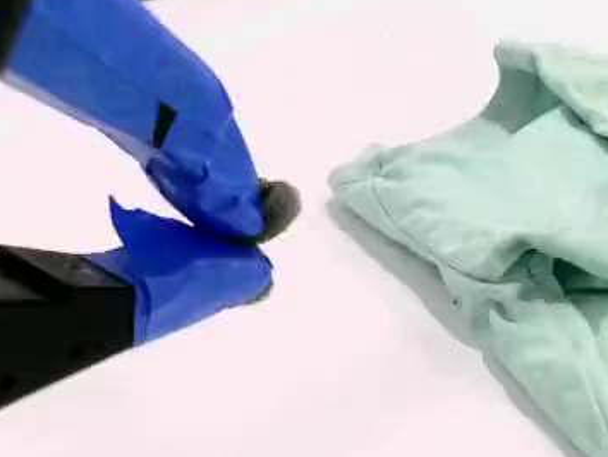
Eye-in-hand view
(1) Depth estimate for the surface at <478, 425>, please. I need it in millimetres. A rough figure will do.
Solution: 179 mm
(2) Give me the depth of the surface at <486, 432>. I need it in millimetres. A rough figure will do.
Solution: 177 mm
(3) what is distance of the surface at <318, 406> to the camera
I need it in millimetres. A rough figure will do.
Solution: 201 mm
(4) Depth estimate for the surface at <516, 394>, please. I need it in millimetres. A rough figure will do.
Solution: 185 mm
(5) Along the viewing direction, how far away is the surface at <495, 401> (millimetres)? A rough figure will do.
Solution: 185 mm
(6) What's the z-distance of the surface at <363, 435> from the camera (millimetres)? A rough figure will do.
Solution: 186 mm
